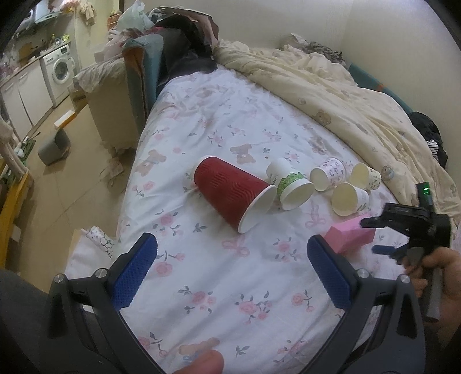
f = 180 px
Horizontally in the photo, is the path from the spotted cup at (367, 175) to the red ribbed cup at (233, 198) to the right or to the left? Left
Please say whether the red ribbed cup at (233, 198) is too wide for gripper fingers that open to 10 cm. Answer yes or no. No
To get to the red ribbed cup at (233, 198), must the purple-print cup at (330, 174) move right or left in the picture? Left
